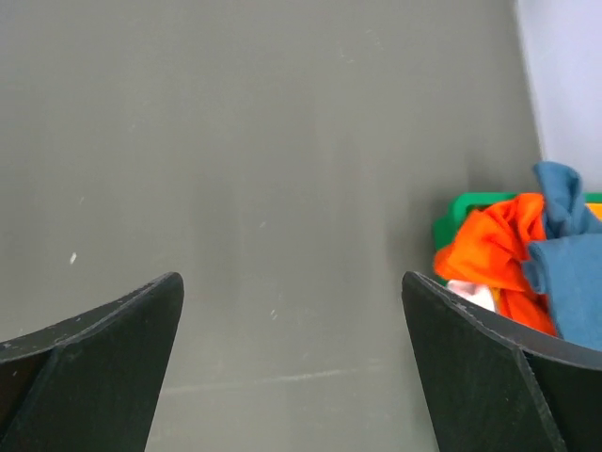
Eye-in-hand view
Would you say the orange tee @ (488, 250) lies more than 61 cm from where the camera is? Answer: no
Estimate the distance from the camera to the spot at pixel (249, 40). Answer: That's 38.8 cm.
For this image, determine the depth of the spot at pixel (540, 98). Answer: Its depth is about 52.3 cm.
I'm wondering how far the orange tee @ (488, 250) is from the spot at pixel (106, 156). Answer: They're about 35.3 cm apart.
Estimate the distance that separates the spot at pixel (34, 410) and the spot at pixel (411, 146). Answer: Best guess: 40.6 cm.
